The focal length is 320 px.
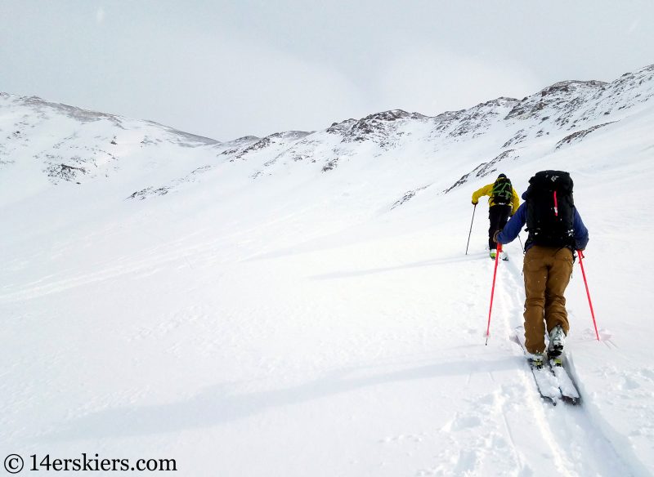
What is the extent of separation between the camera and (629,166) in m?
12.7

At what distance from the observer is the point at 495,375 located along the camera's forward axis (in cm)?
327

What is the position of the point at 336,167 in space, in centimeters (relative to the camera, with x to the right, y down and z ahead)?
(112, -856, 3819)

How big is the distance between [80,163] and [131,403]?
6711 cm

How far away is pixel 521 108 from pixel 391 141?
17021mm

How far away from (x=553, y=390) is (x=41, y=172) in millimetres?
70060

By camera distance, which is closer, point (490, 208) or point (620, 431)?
point (620, 431)

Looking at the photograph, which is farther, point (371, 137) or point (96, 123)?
point (96, 123)

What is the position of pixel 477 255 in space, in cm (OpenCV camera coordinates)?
(382, 43, 813)

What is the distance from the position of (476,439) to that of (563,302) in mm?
1980

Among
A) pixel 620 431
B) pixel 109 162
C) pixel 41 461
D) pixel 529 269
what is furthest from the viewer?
pixel 109 162

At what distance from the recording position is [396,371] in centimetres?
353

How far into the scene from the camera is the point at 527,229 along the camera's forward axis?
142 inches

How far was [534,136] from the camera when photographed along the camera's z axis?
31109mm

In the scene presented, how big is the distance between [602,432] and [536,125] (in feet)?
134

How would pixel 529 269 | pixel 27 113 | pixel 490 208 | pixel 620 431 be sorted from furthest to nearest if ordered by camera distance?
pixel 27 113 > pixel 490 208 > pixel 529 269 > pixel 620 431

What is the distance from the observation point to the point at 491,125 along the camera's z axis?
4138cm

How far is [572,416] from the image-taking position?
8.77ft

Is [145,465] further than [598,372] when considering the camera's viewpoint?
No

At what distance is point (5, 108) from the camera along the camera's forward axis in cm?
7288

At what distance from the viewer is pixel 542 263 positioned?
355 cm

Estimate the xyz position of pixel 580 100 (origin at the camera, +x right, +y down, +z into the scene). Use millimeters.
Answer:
(27401, -14918, 34562)

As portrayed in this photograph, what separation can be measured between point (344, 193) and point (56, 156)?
57975 mm
